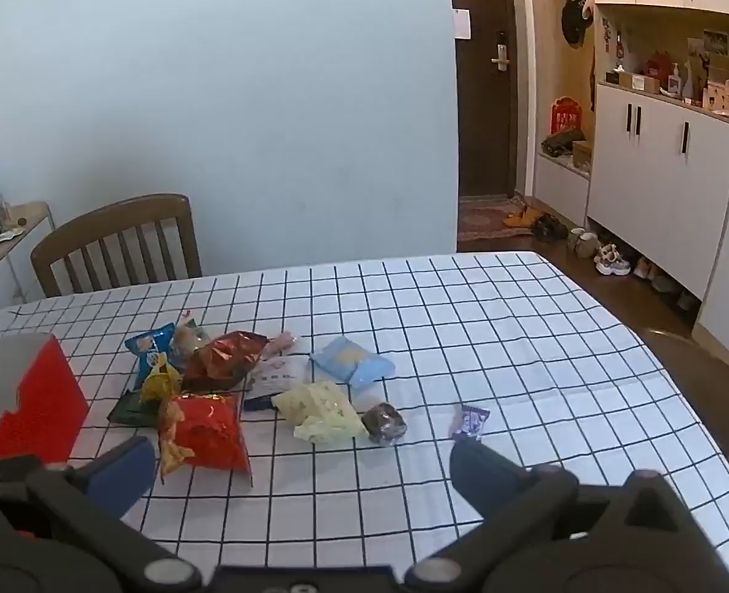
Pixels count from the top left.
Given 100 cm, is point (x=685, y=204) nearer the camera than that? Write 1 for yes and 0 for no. 0
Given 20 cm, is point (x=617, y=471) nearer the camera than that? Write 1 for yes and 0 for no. 0
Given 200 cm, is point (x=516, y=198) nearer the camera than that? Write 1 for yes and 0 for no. 0
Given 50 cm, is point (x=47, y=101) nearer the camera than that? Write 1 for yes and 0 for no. 0
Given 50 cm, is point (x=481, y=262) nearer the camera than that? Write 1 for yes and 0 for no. 0
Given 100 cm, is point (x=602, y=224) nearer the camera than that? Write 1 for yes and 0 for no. 0
